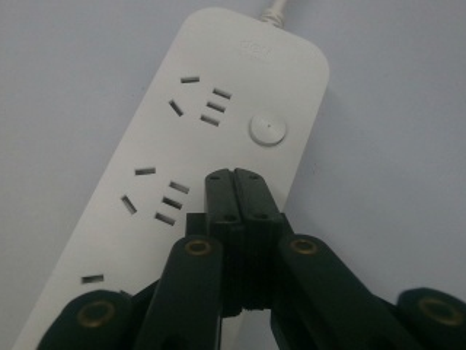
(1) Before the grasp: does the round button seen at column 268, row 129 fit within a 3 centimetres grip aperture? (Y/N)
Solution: Y.
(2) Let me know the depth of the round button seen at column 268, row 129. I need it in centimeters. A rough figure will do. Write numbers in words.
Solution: Twelve centimetres.
